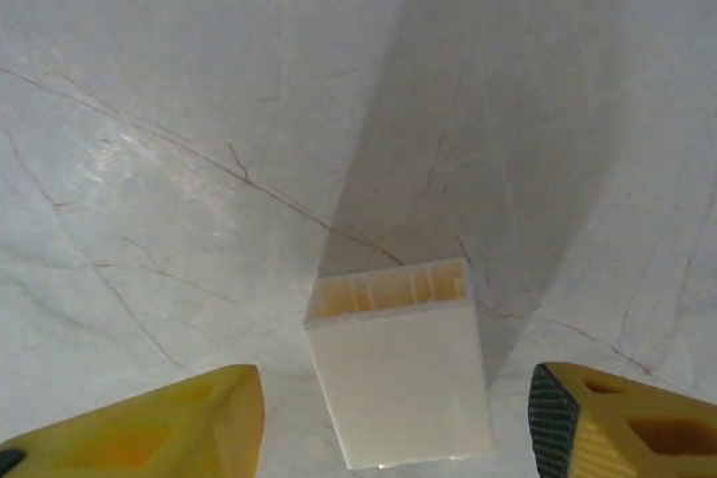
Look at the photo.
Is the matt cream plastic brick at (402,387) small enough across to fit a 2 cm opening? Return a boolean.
False
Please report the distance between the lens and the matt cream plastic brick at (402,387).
10.0 cm.
